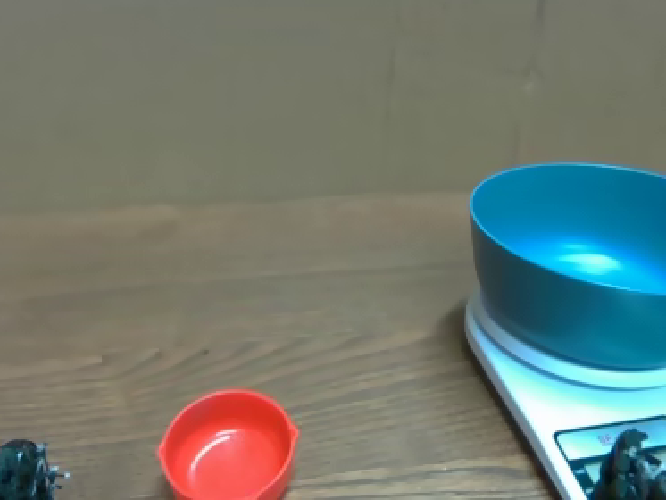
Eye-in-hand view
Input: Across the image, toward the blue bowl near (625, 259), which way does the red measuring scoop near (233, 434) need to go? Left or right?
A. right
B. left
Output: A. right
Input: Which way does the blue bowl near (625, 259) have to go in the picture to reach the red measuring scoop near (233, 434)? Up or down?
A. up
B. down
Output: B. down
Input: Advancing 8.2 in: do the gripper fingertips stop short of the blue bowl near (625, 259)?
A. Yes
B. No
Output: A. Yes
